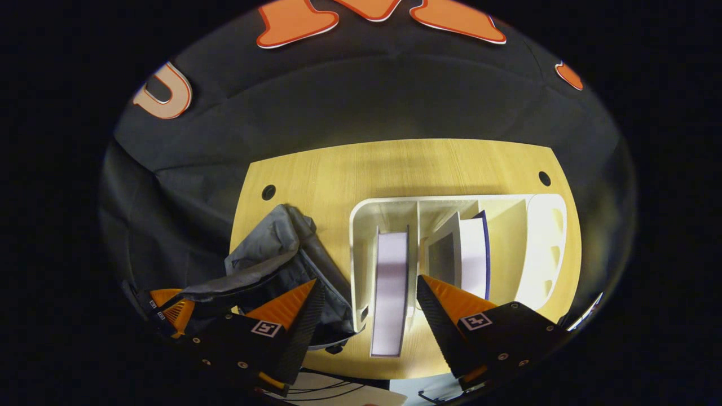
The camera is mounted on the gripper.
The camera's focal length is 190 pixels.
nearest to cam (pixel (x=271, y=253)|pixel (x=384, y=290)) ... pixel (x=384, y=290)
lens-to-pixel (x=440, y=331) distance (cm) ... 7.7
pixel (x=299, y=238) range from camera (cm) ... 40.0
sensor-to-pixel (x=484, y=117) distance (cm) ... 32.1
